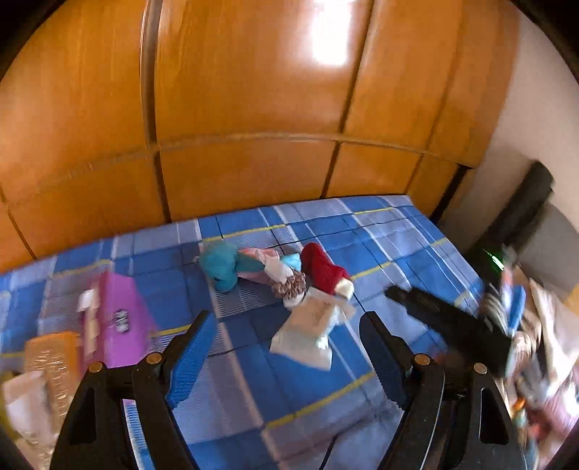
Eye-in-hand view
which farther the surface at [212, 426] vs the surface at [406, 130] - The surface at [406, 130].
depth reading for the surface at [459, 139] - 0.617 metres.
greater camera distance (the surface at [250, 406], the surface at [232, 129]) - The surface at [232, 129].
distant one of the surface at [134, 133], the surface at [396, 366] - The surface at [134, 133].
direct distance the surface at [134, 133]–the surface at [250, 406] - 0.431 metres.
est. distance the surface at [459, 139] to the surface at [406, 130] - 0.406 metres.
